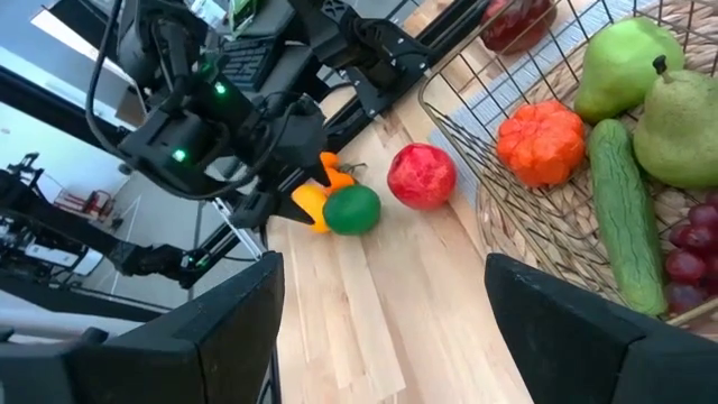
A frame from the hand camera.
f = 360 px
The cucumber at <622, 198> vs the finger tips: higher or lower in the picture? higher
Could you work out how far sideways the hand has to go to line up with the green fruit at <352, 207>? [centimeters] 1.5cm left
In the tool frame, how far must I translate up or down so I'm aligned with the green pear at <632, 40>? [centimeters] 7.9cm up
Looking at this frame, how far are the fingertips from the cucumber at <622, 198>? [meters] 0.262m
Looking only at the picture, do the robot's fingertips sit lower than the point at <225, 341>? no
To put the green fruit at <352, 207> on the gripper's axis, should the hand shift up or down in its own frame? down
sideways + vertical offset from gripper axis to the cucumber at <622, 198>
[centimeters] 19.7cm right / 3.7cm down
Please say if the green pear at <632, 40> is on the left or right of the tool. right
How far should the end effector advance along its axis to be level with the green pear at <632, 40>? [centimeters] 23.1cm
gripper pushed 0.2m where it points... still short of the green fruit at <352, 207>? yes
